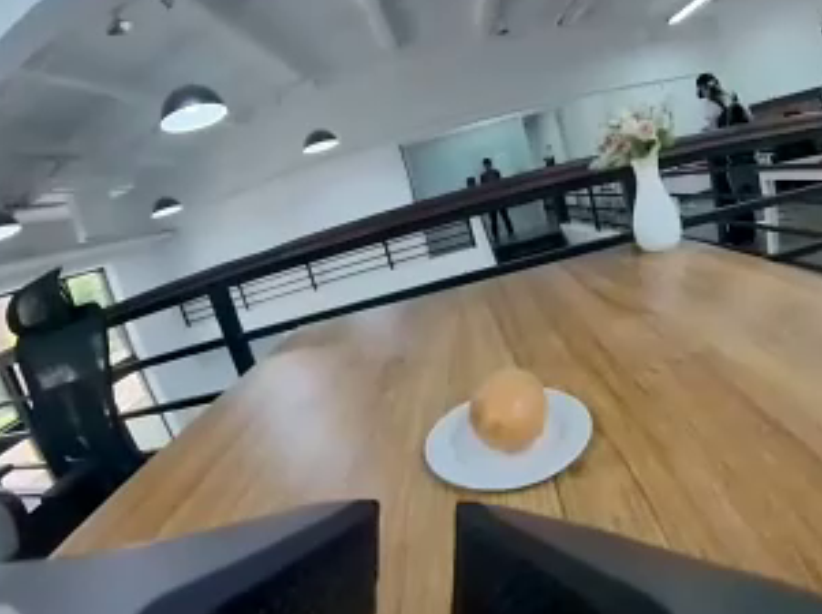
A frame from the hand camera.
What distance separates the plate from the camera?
35.1 centimeters

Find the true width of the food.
6.9 centimeters

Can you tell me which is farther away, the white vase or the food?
The white vase

